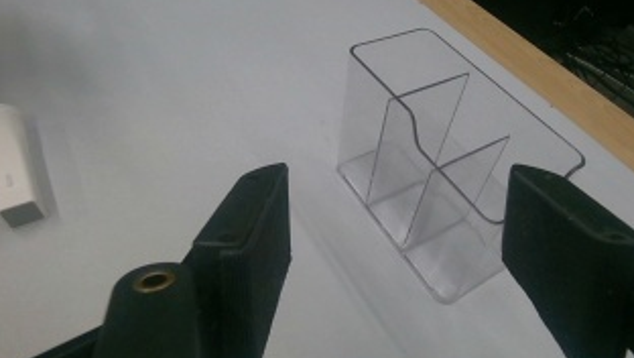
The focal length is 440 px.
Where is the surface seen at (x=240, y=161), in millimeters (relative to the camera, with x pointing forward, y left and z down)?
(326, 55, -13)

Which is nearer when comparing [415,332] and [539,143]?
[539,143]

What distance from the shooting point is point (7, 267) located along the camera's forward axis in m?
0.261

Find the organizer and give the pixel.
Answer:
[448,169]

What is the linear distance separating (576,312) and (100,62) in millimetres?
407

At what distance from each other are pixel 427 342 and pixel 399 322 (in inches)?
0.75

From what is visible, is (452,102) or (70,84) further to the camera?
(70,84)

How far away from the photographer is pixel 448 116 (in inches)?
10.67

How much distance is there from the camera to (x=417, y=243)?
262 millimetres

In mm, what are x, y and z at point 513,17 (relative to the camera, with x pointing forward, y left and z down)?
(1580, -731, -603)

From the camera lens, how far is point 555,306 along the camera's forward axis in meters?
0.077

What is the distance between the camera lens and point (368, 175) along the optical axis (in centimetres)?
28.3

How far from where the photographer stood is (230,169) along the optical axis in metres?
0.320

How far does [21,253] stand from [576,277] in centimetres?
29.0

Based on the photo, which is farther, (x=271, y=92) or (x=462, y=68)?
(x=271, y=92)

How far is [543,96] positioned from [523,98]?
2.01 inches

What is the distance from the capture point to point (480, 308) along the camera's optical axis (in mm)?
263

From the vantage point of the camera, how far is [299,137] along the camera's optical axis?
1.138 feet
